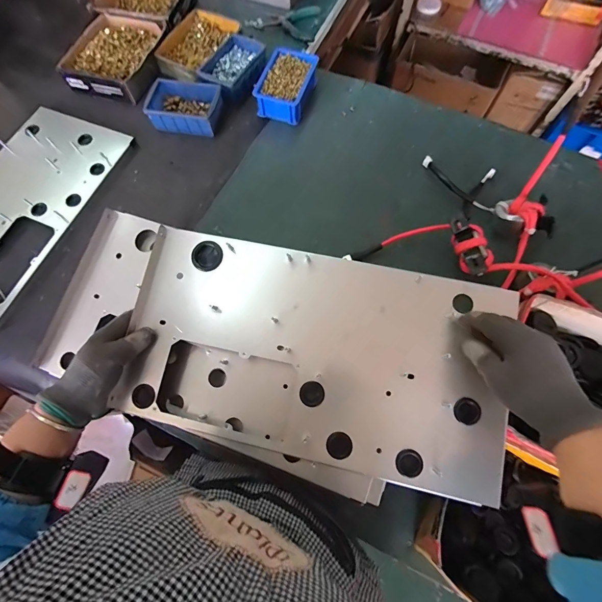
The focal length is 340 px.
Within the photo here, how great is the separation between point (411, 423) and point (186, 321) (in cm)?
30.7

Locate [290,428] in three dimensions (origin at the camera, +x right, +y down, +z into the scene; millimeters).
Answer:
(-13, 155, 411)

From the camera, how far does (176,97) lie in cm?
73.5

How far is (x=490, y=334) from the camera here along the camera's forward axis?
347 millimetres

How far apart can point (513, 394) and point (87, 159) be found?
2.721ft

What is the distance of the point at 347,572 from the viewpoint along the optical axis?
1.156ft

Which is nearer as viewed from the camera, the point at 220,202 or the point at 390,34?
the point at 220,202

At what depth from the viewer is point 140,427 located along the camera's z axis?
0.77 m

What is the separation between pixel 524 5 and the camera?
1.43 meters

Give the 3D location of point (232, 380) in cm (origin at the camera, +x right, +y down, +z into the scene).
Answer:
(-8.9, 10.5, 44.4)

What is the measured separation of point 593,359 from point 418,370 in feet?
0.94

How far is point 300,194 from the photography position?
683mm

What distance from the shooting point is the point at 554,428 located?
28.2 centimetres

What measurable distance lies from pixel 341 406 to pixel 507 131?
2.188ft

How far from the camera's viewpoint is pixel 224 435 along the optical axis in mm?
411

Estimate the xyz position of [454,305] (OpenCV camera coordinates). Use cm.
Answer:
(18.8, 0.6, 41.3)

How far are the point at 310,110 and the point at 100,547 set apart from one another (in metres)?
0.78

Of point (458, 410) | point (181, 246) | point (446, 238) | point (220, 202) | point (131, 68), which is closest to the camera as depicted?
point (458, 410)

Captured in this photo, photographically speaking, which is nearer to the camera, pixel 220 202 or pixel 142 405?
pixel 142 405

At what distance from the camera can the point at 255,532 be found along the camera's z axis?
0.28 metres

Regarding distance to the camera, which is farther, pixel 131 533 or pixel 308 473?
pixel 308 473

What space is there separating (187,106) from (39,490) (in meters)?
0.73

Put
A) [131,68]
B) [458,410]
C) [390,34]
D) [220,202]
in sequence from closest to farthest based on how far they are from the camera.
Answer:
[458,410], [220,202], [131,68], [390,34]
